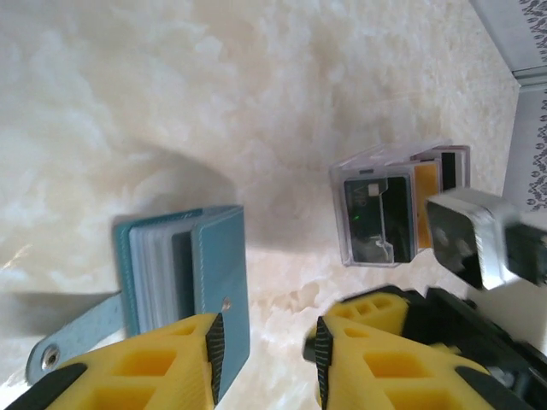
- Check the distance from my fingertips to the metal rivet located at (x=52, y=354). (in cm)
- About 13.8 cm from the metal rivet located at (x=52, y=354).
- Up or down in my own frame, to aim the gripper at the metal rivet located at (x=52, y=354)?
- In the gripper's own frame, the vertical direction toward the metal rivet located at (x=52, y=354) is down.
